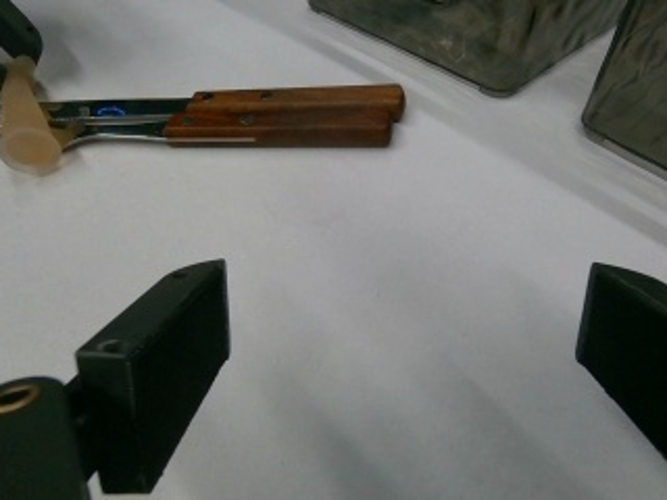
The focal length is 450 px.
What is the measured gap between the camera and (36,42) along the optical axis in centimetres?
23.2

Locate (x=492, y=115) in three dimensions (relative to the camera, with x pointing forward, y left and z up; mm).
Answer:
(196, -70, 59)

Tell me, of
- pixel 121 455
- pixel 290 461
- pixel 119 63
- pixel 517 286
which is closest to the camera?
pixel 121 455

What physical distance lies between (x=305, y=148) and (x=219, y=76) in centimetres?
8.0

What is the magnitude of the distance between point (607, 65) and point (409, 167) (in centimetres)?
8.1

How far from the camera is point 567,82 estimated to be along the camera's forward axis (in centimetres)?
20.6

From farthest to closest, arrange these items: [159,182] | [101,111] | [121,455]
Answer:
[101,111]
[159,182]
[121,455]

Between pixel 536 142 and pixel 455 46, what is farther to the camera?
pixel 455 46

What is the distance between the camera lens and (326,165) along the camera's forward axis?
0.614ft

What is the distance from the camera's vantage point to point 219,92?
0.210 meters

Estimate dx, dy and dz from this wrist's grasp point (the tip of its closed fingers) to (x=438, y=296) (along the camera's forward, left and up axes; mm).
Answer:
(31, -19, -8)

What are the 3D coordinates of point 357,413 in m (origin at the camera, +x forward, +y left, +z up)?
(0.123, -0.007, -0.045)

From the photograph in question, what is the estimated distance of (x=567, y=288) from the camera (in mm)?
139

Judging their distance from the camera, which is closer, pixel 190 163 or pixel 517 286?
pixel 517 286

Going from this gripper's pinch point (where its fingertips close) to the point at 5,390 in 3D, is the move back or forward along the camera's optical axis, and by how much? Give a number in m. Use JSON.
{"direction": "back", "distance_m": 0.050}

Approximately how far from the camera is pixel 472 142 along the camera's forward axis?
0.186 meters

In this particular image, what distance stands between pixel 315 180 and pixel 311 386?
8.5 centimetres

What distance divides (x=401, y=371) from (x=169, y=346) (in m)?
0.075

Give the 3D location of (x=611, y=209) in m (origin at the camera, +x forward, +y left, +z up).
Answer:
(0.157, -0.100, 0.015)

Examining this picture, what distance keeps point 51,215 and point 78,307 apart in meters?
0.052

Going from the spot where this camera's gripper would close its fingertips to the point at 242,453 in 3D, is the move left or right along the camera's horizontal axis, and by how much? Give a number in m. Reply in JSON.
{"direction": "left", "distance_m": 0.039}

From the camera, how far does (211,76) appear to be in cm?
24.0

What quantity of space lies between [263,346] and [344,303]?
0.028 m

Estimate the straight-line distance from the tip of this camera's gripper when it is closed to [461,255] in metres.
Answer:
0.049

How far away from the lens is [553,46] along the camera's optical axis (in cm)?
20.2

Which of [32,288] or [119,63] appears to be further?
[119,63]

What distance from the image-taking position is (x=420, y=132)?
19.4 cm
